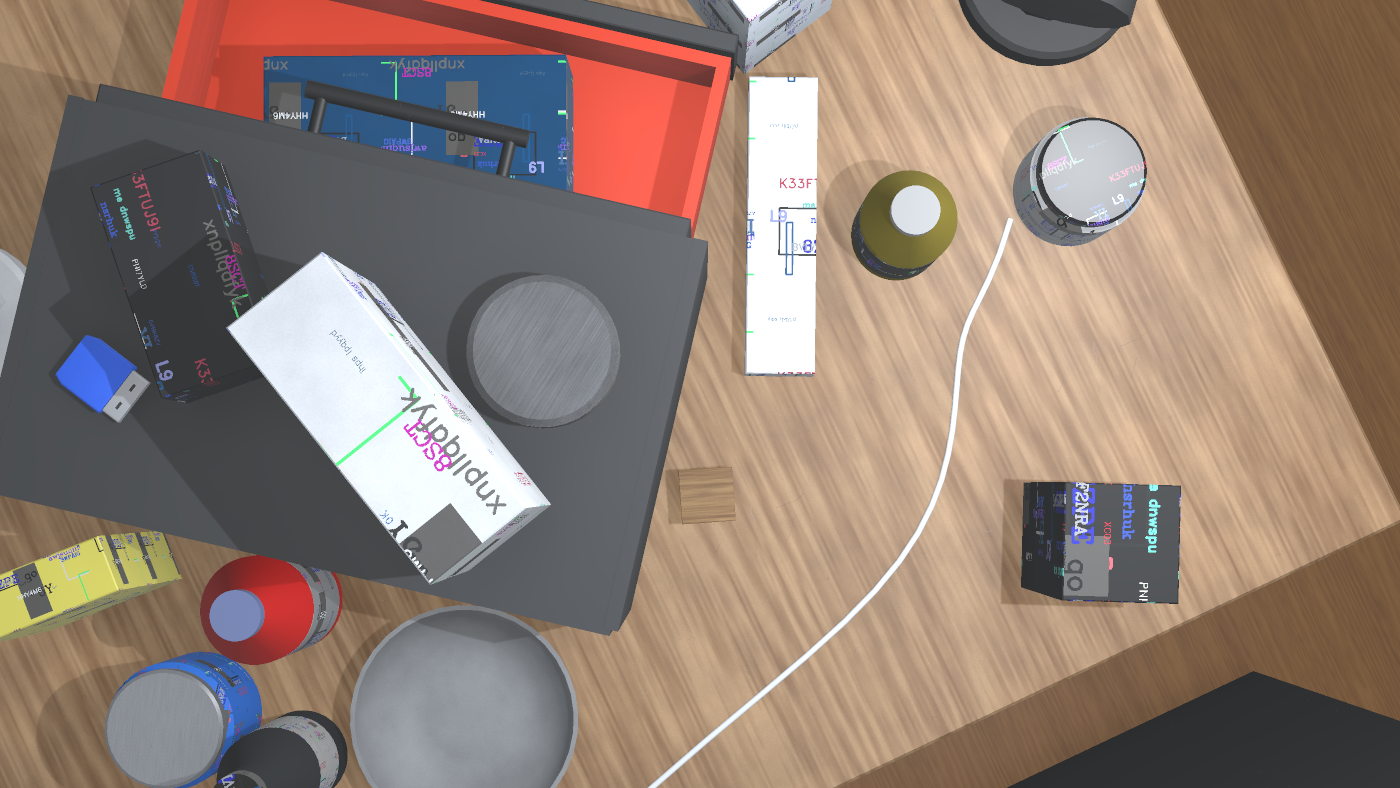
What depth would a depth sensor at the camera report for the point at <412, 494>? Roughly is fine.
Answer: 1.2 m.
How far is it from the point at <1338, 526> over to the jar @ <1080, 181>? Roughly is fine.
Answer: 0.3 m.
How far from the camera would you say the point at <1338, 526> is? Roughly is fine.
Answer: 1.6 m.
What's the depth of the jar @ <1080, 181> in this frame? Roughly is fine.
Answer: 1.5 m.
How much distance separates the camera from the box @ <781, 226>? Roughly is fine.
Answer: 1.6 m.
Is it the point at <379, 622> or the point at <278, 412> that's farther from the camera?
Answer: The point at <379, 622>.
